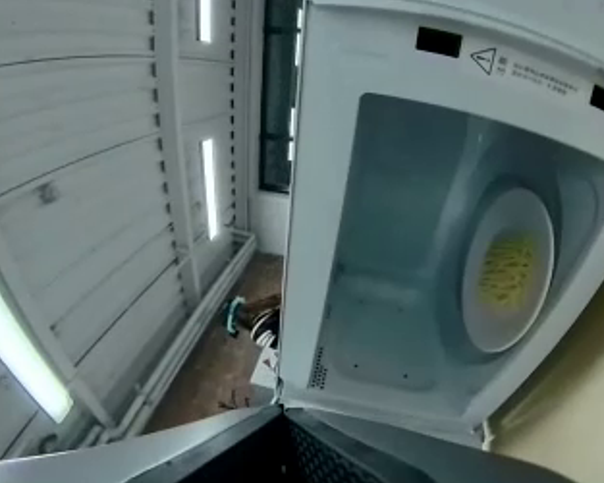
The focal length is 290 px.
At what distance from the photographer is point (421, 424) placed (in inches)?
11.12

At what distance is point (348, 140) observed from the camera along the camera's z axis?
6.44 inches

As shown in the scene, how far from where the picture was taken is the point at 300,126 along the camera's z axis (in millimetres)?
163

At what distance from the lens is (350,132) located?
161 mm

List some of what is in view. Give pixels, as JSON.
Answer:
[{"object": "plate", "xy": [508, 273]}]

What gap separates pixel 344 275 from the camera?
0.480 m

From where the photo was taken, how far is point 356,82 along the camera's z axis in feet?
0.485

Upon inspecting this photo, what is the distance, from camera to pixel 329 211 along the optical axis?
18.8 cm

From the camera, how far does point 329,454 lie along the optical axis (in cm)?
7.3
